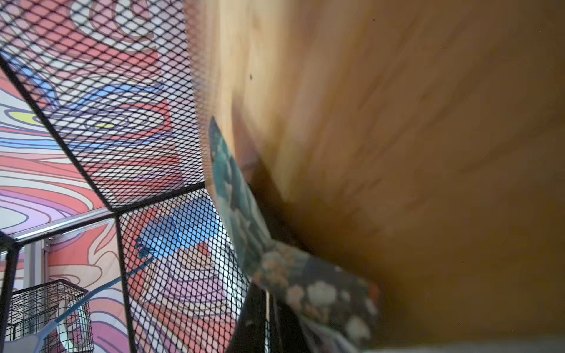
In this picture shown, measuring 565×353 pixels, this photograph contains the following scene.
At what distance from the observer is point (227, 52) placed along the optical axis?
0.073 metres

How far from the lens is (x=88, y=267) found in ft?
1.708

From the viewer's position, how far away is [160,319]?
0.476 meters

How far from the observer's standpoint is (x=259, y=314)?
0.235 feet

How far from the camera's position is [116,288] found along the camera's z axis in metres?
0.499

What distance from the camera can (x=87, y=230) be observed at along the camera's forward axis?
0.575 metres

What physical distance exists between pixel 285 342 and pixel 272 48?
75 millimetres

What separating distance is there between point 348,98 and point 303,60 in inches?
0.56

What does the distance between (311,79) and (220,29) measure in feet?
0.159

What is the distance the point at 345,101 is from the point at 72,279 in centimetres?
73.9

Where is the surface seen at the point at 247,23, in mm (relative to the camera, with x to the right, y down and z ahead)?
(-8, -41, 56)

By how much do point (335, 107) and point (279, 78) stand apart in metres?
0.020

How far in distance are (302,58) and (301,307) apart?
0.055 metres

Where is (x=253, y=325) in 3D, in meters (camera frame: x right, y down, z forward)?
(-0.007, 0.046, 0.065)

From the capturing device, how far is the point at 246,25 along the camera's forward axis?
2.25 inches

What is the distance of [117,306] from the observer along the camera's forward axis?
478 millimetres

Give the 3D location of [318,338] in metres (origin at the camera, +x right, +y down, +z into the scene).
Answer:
(0.013, 0.045, 0.059)

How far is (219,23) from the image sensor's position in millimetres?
71
